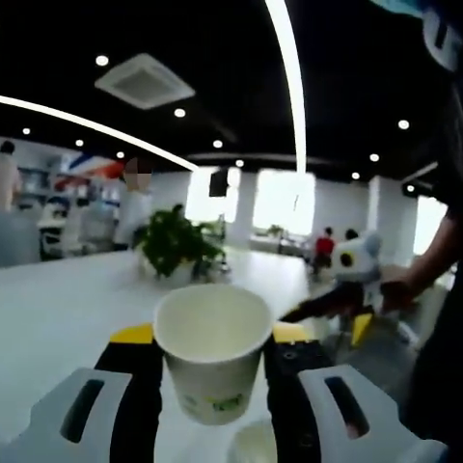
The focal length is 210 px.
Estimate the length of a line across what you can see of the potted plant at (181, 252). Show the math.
Actual span ≈ 33.6 cm
Edges: (153, 214), (199, 276)
Span in the image = √((199 - 153)² + (276 - 214)²) = 77 px
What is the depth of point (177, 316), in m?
0.11
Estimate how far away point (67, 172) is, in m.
4.08
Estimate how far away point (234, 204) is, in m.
5.59
